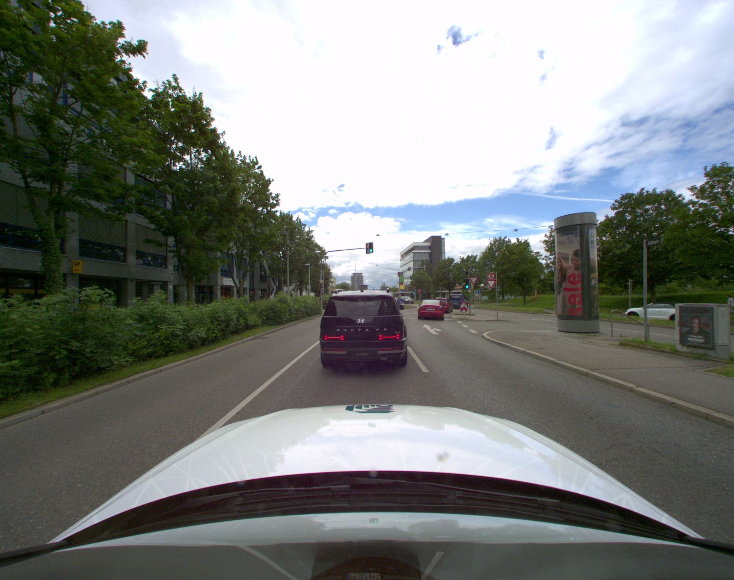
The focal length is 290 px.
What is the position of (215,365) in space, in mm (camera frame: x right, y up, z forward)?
(-3742, -1852, 7144)

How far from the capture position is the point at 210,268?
1869 cm

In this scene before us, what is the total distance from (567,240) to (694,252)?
72.7 ft

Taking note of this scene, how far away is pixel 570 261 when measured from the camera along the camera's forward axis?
11.9 meters

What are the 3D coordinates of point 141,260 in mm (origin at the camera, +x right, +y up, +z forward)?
(-15540, 1977, 20043)

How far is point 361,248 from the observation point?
26.8m

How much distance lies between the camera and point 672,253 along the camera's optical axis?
2816cm

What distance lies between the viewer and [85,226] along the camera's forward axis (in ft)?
52.9

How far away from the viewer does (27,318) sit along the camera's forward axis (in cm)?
474

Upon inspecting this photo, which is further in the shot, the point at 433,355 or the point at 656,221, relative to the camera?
the point at 656,221

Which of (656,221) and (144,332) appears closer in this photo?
(144,332)

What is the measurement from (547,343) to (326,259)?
49.8m

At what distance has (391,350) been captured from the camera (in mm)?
5481

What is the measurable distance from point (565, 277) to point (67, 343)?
608 inches

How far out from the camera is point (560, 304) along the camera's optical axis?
1237cm

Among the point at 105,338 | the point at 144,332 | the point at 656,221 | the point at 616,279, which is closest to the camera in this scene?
the point at 105,338

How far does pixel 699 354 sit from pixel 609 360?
80.8 inches

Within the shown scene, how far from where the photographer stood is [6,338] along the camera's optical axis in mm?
4451

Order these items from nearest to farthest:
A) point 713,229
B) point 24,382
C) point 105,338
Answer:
point 24,382 < point 105,338 < point 713,229

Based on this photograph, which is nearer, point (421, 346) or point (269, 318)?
point (421, 346)

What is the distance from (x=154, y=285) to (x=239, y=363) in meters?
25.0

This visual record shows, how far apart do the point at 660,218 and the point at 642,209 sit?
67.1 inches

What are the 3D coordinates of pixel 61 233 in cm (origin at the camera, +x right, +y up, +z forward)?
(-1167, 212, 1109)
